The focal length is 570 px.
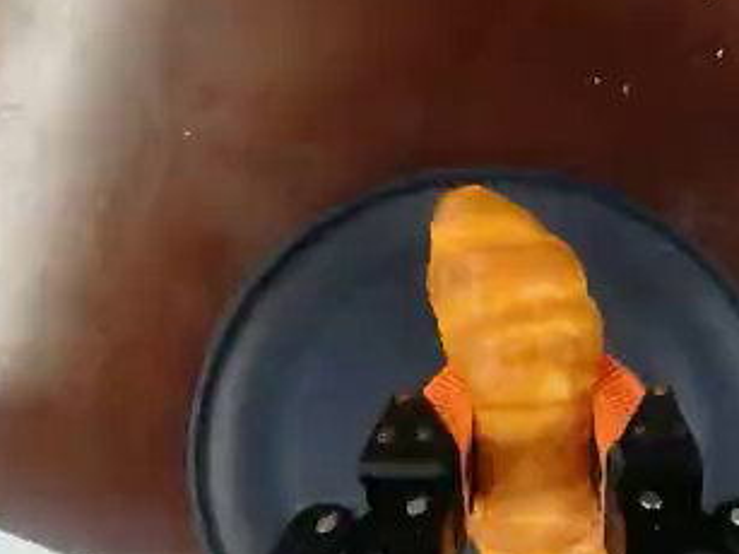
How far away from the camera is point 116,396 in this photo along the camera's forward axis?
298 mm

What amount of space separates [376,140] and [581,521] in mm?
175

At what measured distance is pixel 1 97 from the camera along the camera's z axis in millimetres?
300

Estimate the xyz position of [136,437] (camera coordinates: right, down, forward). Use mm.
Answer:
(-100, 72, 297)

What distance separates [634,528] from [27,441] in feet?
0.937

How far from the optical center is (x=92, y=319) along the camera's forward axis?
0.975 feet

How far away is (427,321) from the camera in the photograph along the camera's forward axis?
250 millimetres

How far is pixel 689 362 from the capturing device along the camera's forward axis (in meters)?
0.218

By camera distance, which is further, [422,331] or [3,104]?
[3,104]

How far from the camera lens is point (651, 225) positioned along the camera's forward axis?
0.212 m

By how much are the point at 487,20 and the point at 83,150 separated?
0.183 m

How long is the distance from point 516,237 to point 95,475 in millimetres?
241

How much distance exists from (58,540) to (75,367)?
0.273ft

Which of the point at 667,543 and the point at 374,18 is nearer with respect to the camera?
the point at 667,543

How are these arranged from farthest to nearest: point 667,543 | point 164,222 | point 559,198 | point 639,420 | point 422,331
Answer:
point 164,222
point 422,331
point 559,198
point 639,420
point 667,543

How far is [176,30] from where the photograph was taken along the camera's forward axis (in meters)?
0.276

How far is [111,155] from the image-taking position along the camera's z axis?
0.288 m

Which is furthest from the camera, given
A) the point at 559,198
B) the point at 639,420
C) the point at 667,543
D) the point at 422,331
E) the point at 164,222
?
the point at 164,222

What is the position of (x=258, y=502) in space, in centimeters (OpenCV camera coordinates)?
(-4.6, 9.9, 27.5)

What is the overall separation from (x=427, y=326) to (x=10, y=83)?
20.7 cm

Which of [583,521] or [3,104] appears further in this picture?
[3,104]

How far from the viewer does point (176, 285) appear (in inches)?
11.25

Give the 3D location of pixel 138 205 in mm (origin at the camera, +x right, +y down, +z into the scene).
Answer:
(-95, -31, 287)
